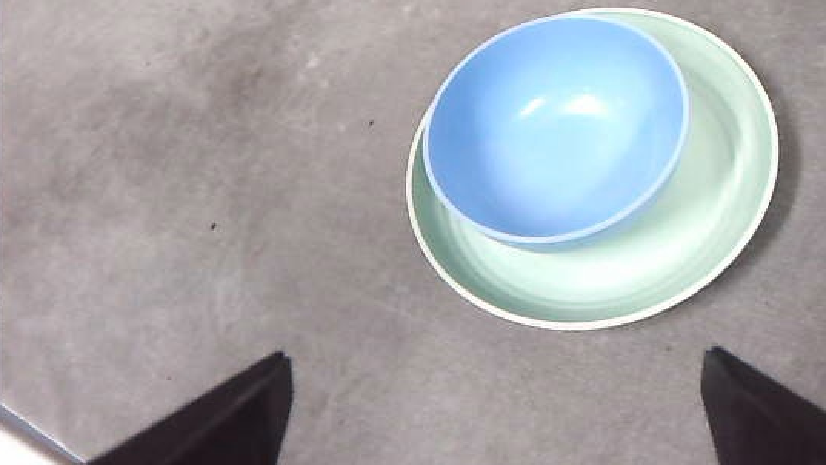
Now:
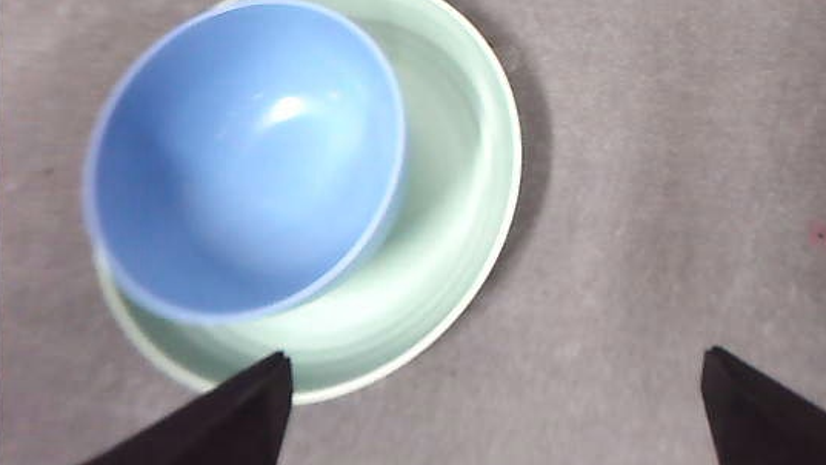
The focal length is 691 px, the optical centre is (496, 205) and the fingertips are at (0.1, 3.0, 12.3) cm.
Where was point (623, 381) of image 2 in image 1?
out of view
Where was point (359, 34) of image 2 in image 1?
[664, 53]
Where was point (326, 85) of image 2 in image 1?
[620, 92]
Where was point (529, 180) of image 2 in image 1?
[770, 208]
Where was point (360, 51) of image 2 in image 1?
[662, 67]
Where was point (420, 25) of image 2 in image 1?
[700, 64]
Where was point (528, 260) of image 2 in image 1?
[755, 274]
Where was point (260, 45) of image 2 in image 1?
[578, 49]
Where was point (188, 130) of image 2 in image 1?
[498, 106]
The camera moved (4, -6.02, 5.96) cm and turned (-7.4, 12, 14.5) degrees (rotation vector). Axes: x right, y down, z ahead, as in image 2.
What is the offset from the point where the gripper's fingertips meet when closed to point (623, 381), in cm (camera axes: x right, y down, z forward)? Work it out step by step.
Same point in image 1: out of view, so can't triangulate
Estimated depth ≈ 28.4 cm
Right of the camera = (x − centre x) × depth / focal length = (623 − 496) × 28.4 / 691 = 5.2 cm
Down from the camera = (y − centre y) × depth / focal length = (381 − 205) × 28.4 / 691 = 7.2 cm
Offset = (right, down, depth) − fingertips = (5.2, 7.2, 28.4) − (0.1, 3.0, 12.3) = (5.1, 4.2, 16.1) cm
Is that point where the fingertips would close? no
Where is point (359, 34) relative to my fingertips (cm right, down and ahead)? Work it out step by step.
Same point in image 1: (664, 53)
Lens distortion: small
Without the rotation = (664, 53) rotated by (7.4, -12, -14.5) degrees = (466, -59)
Disparity in x = 466 − 359 = 107 px
Pixels from centre = 466 − 496 = -30 px
Depth = (focal length × move right − pixels from centre × move ahead) / disparity = (691 × 4 − (-30) × 5.96) / 107 = (2764 − (-178.8)) / 107 = 2942.8 / 107 = 27.5 cm
Right of the camera = (x − centre x) × depth / focal length = (359 − 496) × 27.5 / 691 = -5.5 cm
Down from the camera = (y − centre y) × depth / focal length = (34 − 205) × 27.5 / 691 = -6.8 cm
Offset = (right, down, depth) − fingertips = (-5.5, -6.8, 27.5) − (0.1, 3.0, 12.3) = (-5.6, -9.8, 15.2) cm
Is that point where the fingertips would close? no
